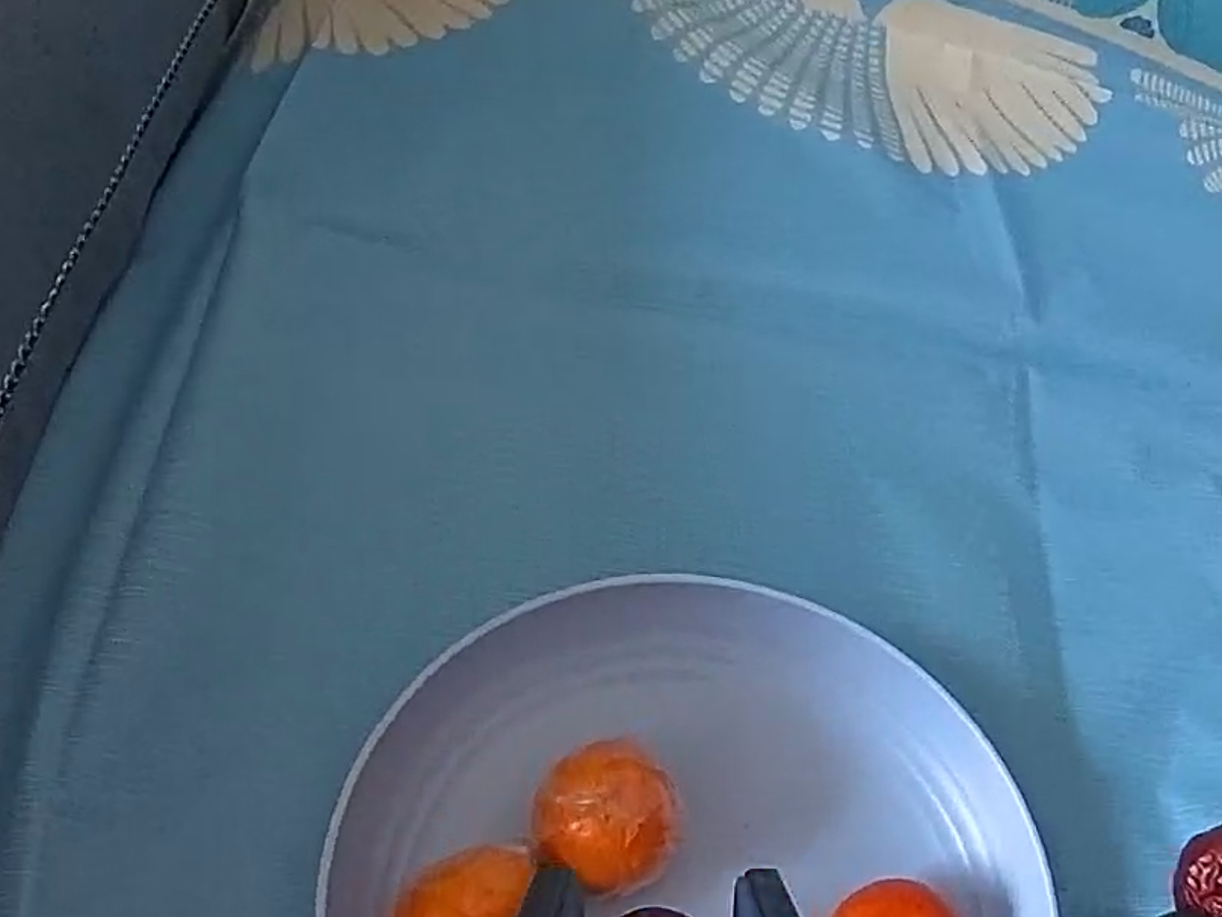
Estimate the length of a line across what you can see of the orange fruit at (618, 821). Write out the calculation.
Actual size ≈ 3.5 cm
Endpoints: (548, 775), (669, 855)
Size in the image = √((669 - 548)² + (855 - 775)²) = 145 px
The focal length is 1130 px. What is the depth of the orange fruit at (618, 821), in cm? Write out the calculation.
Depth = focal length · actual size / size in the image = 1130 · 3.5 / 145 = 27.3 cm
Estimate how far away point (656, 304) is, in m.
0.381
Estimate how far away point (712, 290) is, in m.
0.390
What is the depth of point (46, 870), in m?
0.236
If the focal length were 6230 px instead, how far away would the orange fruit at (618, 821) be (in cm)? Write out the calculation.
Depth = focal length · actual size / size in the image = 6230 · 3.5 / 145 = 150.4 cm
